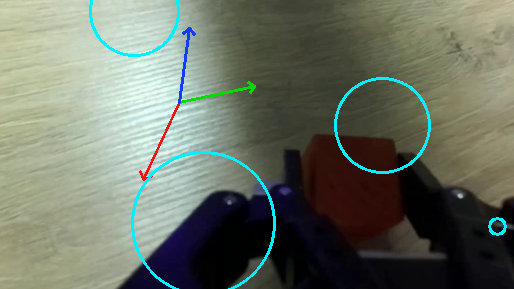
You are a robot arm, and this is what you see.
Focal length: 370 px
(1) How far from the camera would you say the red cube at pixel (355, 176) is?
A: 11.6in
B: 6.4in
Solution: B
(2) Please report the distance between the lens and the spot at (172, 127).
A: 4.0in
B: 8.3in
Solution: B
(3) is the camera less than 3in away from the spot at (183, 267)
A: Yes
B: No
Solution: B
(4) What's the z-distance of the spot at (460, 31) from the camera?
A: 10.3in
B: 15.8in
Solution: A
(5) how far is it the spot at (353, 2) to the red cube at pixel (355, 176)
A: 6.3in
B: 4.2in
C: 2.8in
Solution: A
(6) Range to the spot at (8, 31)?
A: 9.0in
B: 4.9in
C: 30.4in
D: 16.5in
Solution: A
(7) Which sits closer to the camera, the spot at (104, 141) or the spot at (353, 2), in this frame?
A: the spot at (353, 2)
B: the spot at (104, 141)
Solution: B
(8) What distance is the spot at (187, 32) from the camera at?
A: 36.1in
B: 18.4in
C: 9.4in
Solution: C
